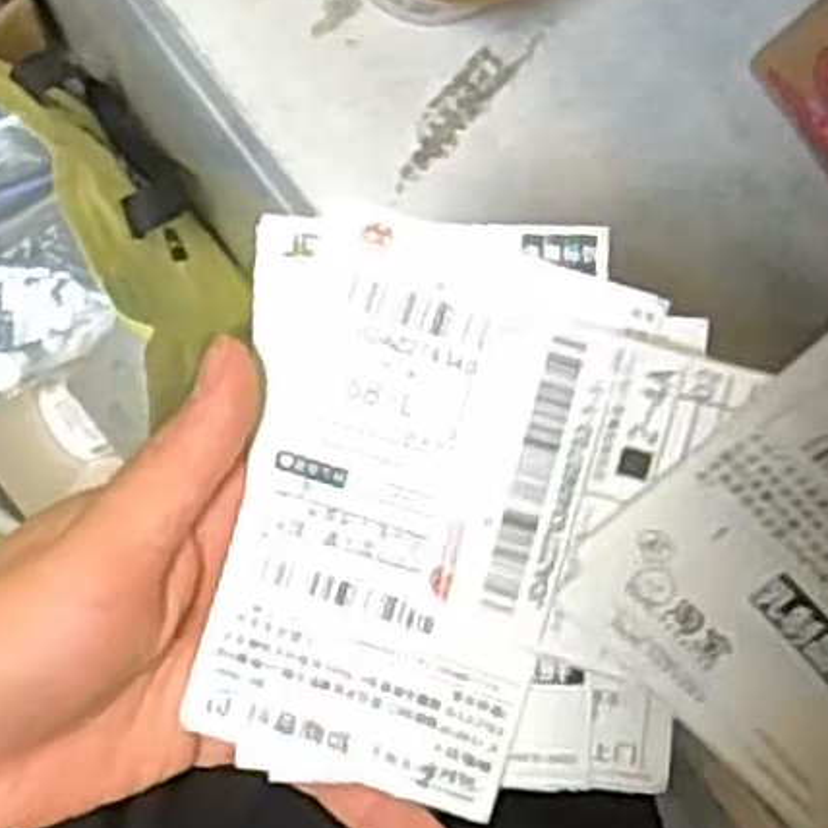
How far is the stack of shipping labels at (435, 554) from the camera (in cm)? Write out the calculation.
Endpoints: (500, 228), (378, 792)
Real span ≈ 13.3 cm
Apparent span = √((500 − 378)² + (792 − 228)²) = 577 px
Focal length ≈ 1360 px
Depth = focal length × real span ÷ apparent span = 1360 × 13.3 ÷ 577 = 31.3 cm
